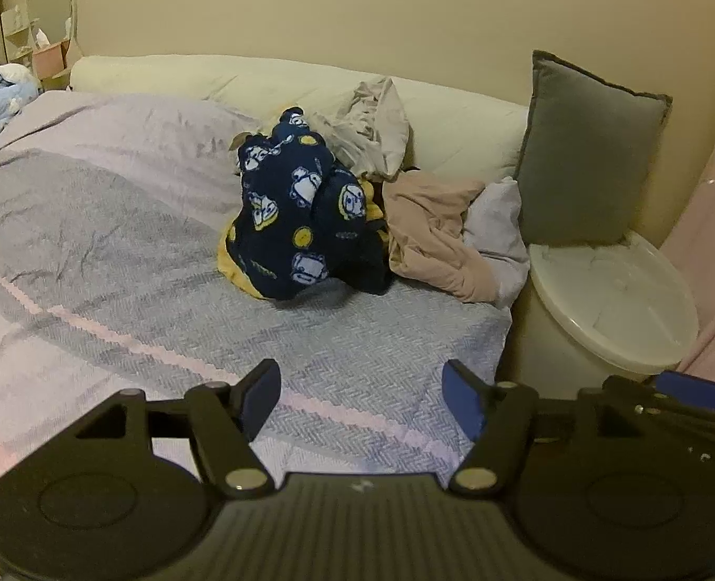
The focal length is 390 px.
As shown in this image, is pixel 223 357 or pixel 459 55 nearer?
pixel 223 357

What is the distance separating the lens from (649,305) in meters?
0.755

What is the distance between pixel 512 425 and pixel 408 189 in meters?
0.669

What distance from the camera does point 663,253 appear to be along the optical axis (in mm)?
900

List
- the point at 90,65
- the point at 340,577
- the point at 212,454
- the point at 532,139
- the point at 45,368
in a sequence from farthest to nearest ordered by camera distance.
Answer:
the point at 90,65 > the point at 532,139 > the point at 45,368 > the point at 212,454 > the point at 340,577

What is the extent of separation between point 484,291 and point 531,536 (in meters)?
0.660

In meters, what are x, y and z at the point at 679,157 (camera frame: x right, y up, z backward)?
(0.860, 0.352, -0.737)

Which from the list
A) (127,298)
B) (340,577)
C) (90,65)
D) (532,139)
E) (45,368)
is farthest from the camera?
(90,65)

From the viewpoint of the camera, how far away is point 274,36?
819mm

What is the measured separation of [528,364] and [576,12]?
0.846 meters

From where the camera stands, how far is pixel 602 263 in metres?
0.832

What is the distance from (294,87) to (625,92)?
75.7 cm

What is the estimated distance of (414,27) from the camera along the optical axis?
749 millimetres

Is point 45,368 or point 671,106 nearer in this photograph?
point 45,368

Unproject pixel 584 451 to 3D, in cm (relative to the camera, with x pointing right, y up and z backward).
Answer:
(4.4, -3.2, -6.3)

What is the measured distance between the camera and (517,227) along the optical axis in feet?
2.502

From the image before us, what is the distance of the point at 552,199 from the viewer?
0.775 m

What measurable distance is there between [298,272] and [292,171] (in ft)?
0.479

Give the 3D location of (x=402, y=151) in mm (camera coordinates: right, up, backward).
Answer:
(90, 277, -743)

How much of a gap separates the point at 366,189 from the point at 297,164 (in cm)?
17.2

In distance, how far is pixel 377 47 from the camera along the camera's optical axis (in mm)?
801

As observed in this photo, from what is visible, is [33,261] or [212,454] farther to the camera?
[33,261]

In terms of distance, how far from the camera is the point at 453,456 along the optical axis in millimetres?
479
